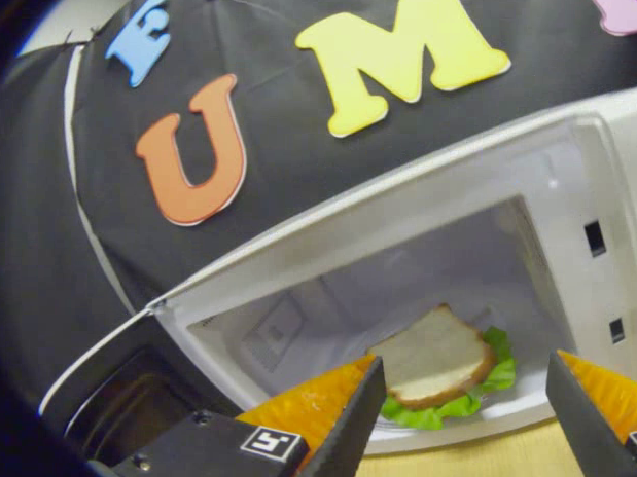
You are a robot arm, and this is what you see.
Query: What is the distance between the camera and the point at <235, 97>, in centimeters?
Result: Maybe 63.2 centimeters.
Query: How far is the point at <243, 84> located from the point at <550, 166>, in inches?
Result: About 25.9 inches, straight-line.
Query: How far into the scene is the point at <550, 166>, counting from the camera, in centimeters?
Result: Roughly 12.0 centimeters from the viewpoint.
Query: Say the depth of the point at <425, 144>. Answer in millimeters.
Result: Approximately 519 millimeters.
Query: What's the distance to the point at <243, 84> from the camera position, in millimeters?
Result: The point at <243, 84> sits about 621 millimeters away.
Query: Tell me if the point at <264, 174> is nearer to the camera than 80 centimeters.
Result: Yes.
